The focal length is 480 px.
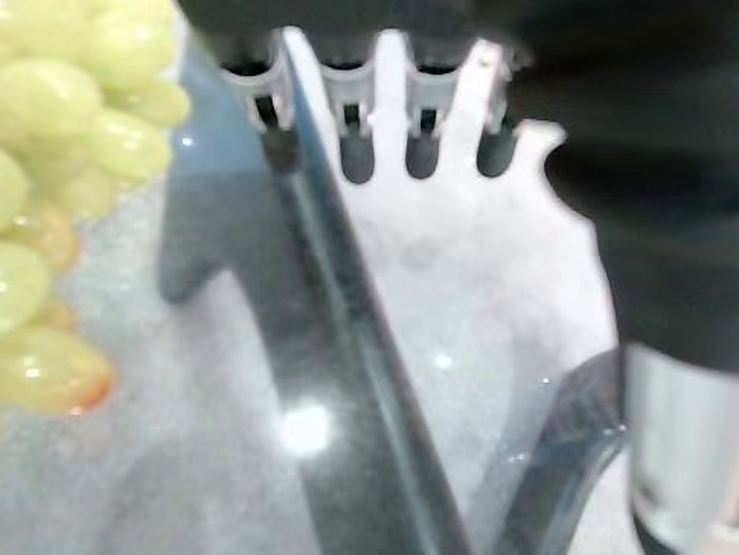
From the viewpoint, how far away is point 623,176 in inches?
2.41

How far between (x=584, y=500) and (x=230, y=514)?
150mm

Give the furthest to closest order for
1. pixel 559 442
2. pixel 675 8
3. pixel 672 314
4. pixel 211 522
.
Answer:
1. pixel 559 442
2. pixel 211 522
3. pixel 672 314
4. pixel 675 8

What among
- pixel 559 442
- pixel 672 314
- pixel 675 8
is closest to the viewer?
pixel 675 8

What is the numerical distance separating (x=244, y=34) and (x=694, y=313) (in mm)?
88

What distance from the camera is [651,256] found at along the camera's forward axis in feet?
0.219

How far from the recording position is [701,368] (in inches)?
2.69

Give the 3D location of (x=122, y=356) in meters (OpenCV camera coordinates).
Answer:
(-0.092, 0.029, 0.182)

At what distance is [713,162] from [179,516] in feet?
0.580

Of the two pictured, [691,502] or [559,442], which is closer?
[691,502]

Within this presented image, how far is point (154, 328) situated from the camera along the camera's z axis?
18.9 cm

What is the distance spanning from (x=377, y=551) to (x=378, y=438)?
35mm

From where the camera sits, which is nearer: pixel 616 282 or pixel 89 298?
pixel 616 282

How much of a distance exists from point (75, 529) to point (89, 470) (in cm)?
1.8

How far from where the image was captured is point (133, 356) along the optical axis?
7.19 inches

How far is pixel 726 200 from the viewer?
0.058m

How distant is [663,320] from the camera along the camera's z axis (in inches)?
2.77

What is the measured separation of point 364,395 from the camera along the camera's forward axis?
169 mm

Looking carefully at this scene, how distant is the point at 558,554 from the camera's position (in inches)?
7.61

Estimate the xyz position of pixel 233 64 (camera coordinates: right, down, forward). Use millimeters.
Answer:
(-28, -44, 100)

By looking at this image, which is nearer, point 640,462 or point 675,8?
point 675,8

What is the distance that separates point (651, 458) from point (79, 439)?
6.69 inches

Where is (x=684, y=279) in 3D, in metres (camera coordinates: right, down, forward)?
(0.045, 0.000, 0.066)
